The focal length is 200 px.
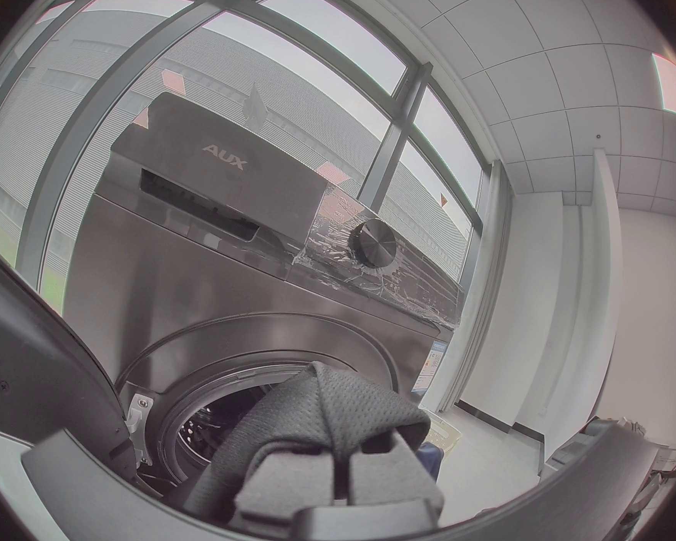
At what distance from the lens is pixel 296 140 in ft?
3.096

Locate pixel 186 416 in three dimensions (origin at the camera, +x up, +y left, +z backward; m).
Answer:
(-0.162, 0.168, -0.155)

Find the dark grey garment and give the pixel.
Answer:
(328, 417)

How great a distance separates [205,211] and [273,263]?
79 millimetres

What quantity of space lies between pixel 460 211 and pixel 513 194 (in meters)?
1.407

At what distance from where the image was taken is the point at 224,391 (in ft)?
0.576

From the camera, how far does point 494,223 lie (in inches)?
68.10

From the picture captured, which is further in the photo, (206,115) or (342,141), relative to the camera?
(342,141)

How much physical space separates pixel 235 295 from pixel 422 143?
1677 millimetres

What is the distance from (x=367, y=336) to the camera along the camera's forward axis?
10.17 inches

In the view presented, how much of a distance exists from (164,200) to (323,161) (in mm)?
1072

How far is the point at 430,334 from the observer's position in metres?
0.330

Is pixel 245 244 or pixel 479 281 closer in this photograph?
pixel 245 244

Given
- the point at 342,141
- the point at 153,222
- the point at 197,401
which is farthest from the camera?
the point at 342,141

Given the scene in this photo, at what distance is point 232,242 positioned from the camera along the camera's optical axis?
0.546ft

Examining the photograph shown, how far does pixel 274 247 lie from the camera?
0.599 feet

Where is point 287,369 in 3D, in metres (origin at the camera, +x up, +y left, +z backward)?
(-0.115, 0.058, -0.211)

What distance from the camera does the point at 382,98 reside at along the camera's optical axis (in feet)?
3.594
